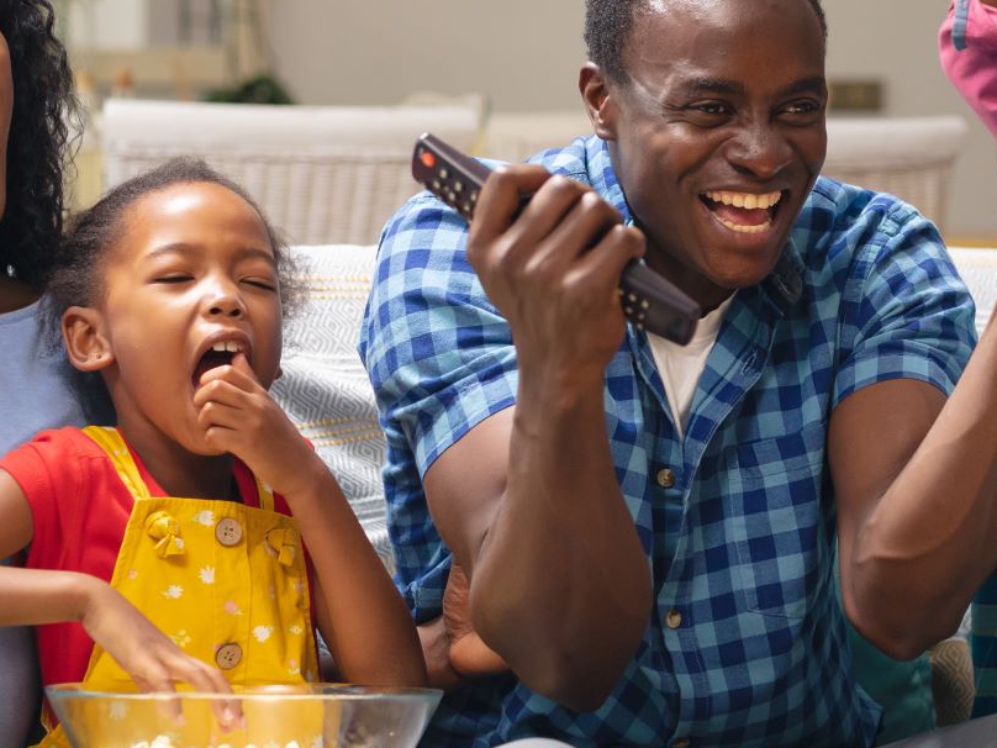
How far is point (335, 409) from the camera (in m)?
1.943
